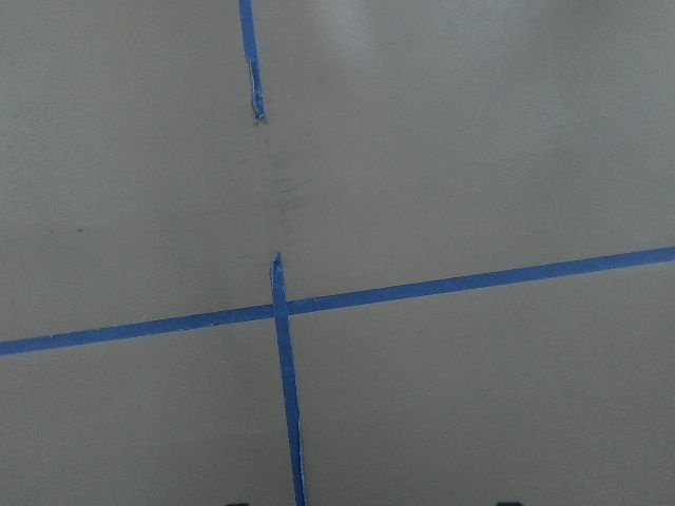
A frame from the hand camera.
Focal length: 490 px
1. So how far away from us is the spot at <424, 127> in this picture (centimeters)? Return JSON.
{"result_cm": 37.9}
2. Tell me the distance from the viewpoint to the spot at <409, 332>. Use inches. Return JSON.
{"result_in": 13.8}
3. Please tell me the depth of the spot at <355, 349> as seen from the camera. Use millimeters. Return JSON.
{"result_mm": 350}
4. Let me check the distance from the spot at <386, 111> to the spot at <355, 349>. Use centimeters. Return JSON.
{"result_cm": 18.4}
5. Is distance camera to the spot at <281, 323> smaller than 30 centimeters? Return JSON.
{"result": false}
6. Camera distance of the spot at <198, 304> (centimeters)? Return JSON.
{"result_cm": 36.0}
